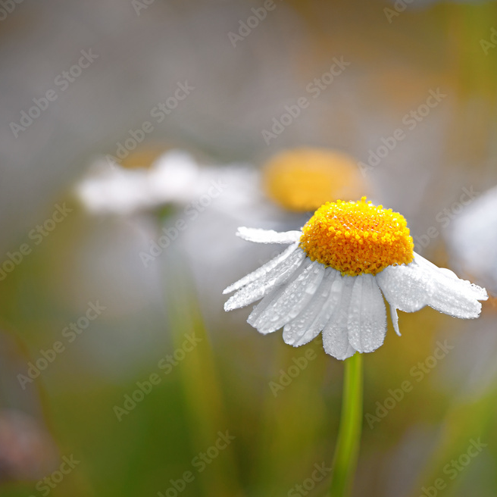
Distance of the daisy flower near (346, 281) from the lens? 68 mm.
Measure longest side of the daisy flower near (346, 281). 21 mm.
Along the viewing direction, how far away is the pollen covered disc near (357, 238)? 68 mm.
